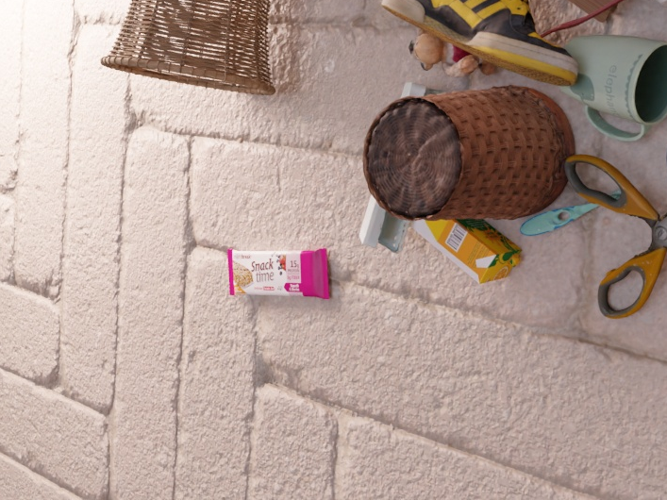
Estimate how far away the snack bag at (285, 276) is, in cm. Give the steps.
Endpoints: (228, 274), (329, 273)
Real span: about 14.1 cm
Span in pixels = sqrt((329 - 228)^2 + (274 - 273)^2) = 101 px
Focal length: about 870 px
Distance from the camera = focal length * real span / span in pixels = 870 * 14.1 / 101 = 121.5 cm
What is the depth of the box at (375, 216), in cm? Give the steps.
Endpoints: (423, 85), (376, 247)
Real span: about 19.8 cm
Span in pixels = sqrt((423 - 376)^2 + (247 - 85)^2) = 169 px
Distance from the camera = focal length * real span / span in pixels = 870 * 19.8 / 169 = 101.9 cm
